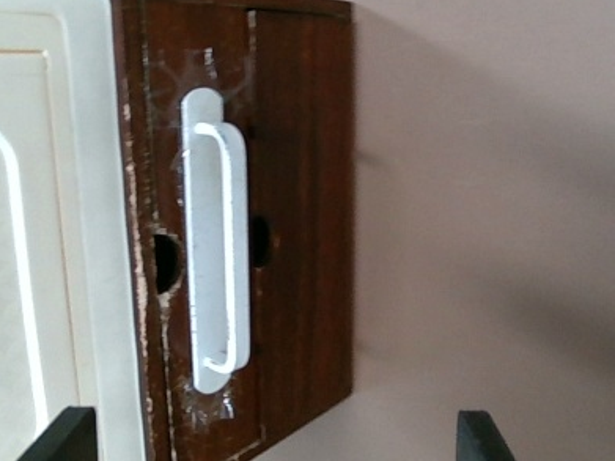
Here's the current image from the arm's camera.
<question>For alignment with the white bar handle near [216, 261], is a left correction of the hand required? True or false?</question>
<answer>True</answer>
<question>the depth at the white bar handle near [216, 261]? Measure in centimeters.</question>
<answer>40.9cm</answer>
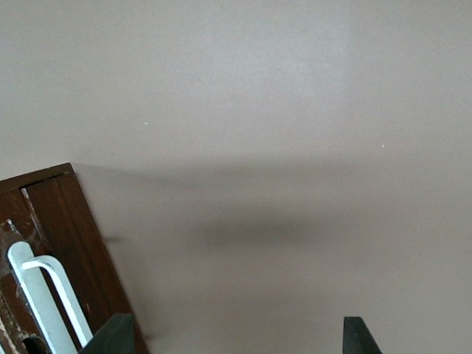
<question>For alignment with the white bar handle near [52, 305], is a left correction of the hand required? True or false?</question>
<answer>True</answer>
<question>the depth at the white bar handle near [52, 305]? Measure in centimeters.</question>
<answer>38.5cm</answer>
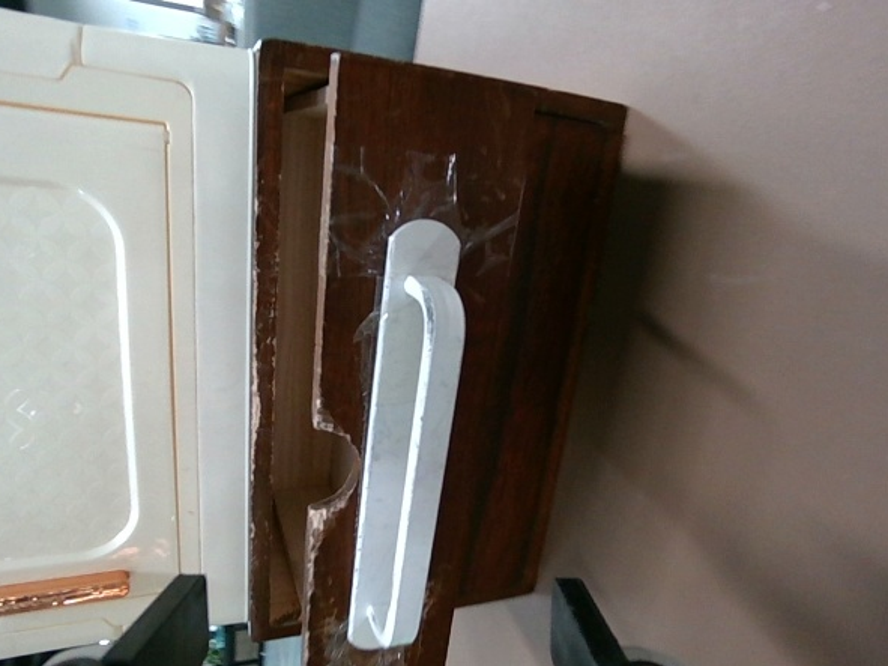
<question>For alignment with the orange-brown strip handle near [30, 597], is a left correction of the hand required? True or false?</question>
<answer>True</answer>
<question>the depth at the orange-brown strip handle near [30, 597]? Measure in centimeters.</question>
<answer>32.8cm</answer>
